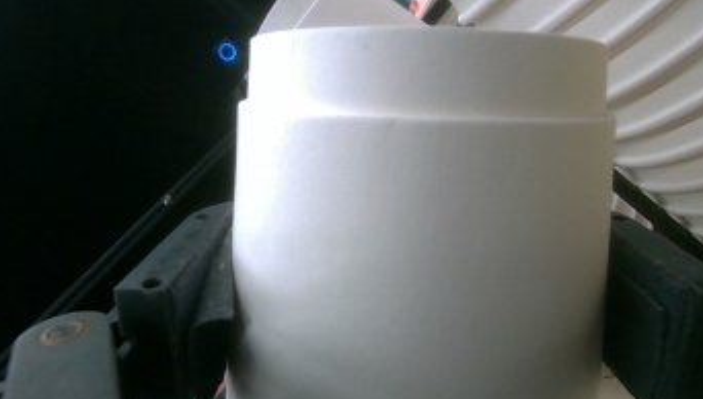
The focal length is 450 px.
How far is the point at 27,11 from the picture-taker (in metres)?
1.225

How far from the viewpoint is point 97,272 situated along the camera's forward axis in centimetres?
113.0

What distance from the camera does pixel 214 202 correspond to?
4.335ft

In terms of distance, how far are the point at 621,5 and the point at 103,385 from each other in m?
0.143

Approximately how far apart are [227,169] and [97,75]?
1.436 ft

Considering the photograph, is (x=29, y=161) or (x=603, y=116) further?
(x=29, y=161)

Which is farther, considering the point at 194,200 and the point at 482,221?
the point at 194,200

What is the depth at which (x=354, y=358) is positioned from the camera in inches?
2.49

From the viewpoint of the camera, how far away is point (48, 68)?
47.41 inches

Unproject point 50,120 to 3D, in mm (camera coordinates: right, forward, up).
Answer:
(-785, 1171, 207)

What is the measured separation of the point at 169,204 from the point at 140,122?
10.12 inches

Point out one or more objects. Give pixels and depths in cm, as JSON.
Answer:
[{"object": "cup", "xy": [420, 249], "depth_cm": 6.0}]

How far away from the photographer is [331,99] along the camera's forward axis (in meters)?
0.062

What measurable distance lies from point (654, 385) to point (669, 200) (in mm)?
114

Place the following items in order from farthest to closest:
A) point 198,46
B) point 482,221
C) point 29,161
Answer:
point 198,46, point 29,161, point 482,221

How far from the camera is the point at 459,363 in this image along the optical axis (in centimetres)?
6.2

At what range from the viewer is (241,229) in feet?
0.247

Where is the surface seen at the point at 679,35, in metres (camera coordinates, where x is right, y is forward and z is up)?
(0.089, 0.119, 0.045)
